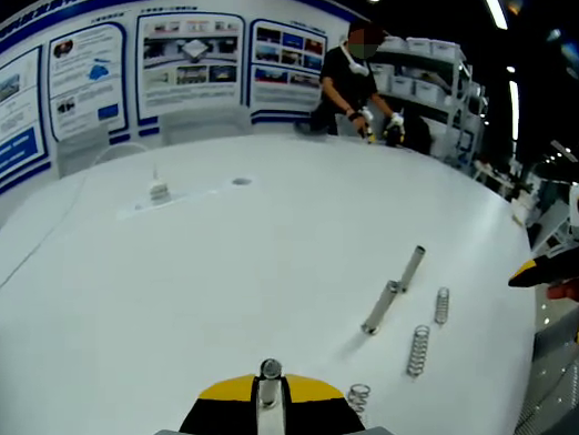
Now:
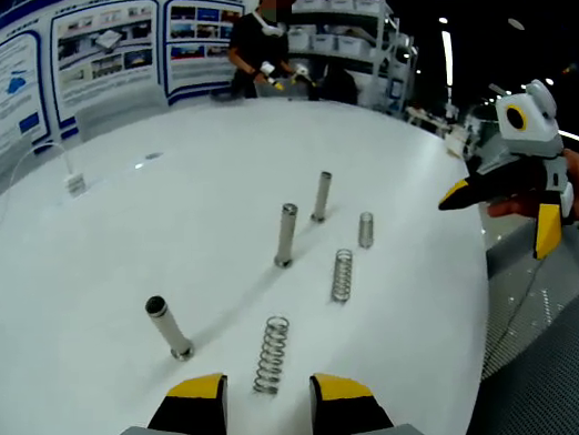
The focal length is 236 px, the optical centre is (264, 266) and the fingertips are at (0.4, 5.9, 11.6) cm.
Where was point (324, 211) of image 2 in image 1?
[409, 282]
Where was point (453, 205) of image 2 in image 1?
[520, 283]
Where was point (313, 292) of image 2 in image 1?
[391, 362]
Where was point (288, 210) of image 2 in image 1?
[392, 288]
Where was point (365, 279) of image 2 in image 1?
[437, 355]
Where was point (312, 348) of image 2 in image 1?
[383, 415]
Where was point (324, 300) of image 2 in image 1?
[400, 371]
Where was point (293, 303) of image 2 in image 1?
[373, 371]
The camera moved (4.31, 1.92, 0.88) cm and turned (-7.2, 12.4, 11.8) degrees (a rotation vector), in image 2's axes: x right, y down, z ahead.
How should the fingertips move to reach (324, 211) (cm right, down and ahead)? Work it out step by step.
Same point in image 1: (409, 282)
Lens distortion: too large to triangulate
Estimated depth ≈ 24.9 cm
Right of the camera ≈ 6.6 cm
Down from the camera ≈ -6.1 cm
From the fingertips = (right, down, depth) − fingertips = (6.6, -6.1, 24.9) − (0.4, 5.9, 11.6) = (6.2, -12.0, 13.3) cm
Is that point where the fingertips would close? no
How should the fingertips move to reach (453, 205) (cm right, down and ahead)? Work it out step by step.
Same point in image 1: (520, 283)
Lens distortion: too large to triangulate
Estimated depth ≈ 19.5 cm
Right of the camera ≈ 21.2 cm
Down from the camera ≈ -6.8 cm
From the fingertips = (right, down, depth) − fingertips = (21.2, -6.8, 19.5) − (0.4, 5.9, 11.6) = (20.8, -12.7, 7.9) cm
Is that point where the fingertips would close? no
